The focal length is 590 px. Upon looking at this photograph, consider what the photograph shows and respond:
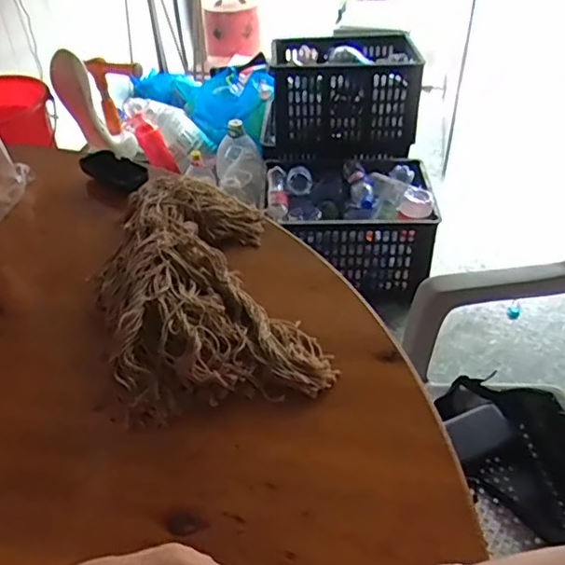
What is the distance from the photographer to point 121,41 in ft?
7.699

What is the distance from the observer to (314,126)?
1.776 m

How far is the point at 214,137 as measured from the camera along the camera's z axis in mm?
2106

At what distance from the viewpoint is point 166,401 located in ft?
1.740

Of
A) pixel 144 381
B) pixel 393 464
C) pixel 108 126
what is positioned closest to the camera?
pixel 393 464

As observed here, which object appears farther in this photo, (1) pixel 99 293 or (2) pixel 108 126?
(2) pixel 108 126

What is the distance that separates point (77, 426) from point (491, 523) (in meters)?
0.597

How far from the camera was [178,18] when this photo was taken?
269.7cm

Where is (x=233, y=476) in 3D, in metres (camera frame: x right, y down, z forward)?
(-0.040, 0.159, 0.480)

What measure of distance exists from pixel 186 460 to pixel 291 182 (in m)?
1.285

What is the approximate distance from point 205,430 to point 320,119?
1407mm

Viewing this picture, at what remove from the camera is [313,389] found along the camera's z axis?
0.539 metres

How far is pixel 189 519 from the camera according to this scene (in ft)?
1.497

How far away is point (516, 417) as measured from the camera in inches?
36.35

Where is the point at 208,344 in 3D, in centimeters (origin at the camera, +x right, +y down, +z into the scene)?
(-7.0, 5.9, 55.4)

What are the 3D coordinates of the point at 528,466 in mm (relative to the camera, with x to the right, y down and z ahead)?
(377, 282, 898)

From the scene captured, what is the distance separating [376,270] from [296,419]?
4.008 ft

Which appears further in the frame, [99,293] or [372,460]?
[99,293]

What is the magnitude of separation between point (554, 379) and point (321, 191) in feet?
2.618

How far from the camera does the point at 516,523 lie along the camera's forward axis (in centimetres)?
82.5

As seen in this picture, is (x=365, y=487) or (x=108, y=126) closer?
(x=365, y=487)

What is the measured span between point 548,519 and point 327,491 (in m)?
0.537

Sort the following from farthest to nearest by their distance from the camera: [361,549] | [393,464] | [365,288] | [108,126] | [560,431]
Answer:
[365,288] → [108,126] → [560,431] → [393,464] → [361,549]
